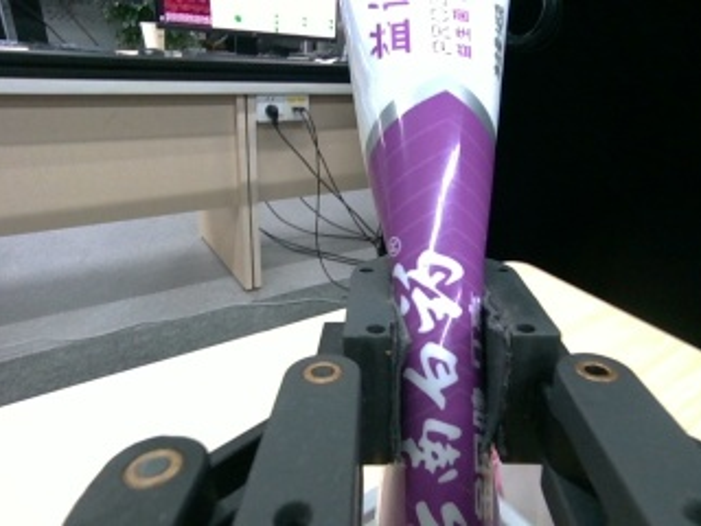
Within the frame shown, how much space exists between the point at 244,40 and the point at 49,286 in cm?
111.1

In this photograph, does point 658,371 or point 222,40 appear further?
point 222,40

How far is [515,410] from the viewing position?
75 millimetres

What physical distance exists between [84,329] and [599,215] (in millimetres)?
1466

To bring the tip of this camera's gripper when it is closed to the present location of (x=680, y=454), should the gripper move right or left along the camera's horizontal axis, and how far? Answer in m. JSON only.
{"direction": "right", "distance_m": 0.017}

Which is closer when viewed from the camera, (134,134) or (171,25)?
(134,134)

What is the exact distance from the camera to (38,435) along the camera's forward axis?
30.1cm

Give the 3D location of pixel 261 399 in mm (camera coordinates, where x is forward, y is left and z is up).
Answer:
(335, 60, -95)

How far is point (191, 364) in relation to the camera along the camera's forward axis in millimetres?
365

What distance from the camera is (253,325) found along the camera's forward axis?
62.59 inches

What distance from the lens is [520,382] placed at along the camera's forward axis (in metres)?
0.074

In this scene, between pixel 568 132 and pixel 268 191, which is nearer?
pixel 568 132

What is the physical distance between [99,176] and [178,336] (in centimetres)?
51.6

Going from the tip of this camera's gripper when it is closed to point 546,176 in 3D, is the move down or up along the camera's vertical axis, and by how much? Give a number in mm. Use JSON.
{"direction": "up", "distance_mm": 189}

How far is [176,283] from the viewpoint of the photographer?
1.799 meters

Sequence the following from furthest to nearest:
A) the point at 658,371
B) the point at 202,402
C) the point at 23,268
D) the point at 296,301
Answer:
the point at 23,268 > the point at 296,301 > the point at 658,371 > the point at 202,402

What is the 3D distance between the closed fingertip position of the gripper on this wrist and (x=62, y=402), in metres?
0.310

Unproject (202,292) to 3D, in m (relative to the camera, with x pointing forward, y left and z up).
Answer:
(1.755, 0.524, -0.106)

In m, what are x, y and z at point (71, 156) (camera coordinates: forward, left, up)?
(1.323, 0.736, 0.282)

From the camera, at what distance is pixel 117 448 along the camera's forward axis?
293 mm

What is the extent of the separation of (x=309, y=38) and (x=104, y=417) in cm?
179.3

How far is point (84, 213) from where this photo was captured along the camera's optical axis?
1398 mm

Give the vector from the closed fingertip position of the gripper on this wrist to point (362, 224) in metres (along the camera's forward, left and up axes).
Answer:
(1.927, -0.036, 0.171)

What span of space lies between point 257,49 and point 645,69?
1420 millimetres

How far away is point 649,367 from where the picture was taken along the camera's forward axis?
1.237 ft

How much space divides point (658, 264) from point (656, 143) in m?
0.216

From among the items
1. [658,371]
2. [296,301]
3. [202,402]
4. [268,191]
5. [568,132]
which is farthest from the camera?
[296,301]
